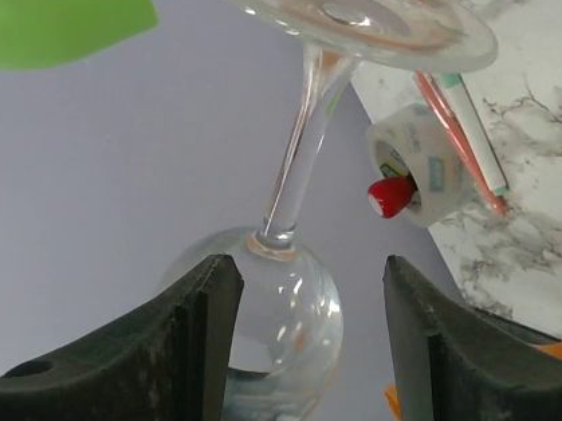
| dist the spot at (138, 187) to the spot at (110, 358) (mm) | 572 |
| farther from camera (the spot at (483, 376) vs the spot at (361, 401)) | spot at (361, 401) |
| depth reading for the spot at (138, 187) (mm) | 632 |
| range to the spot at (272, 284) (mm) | 164 |
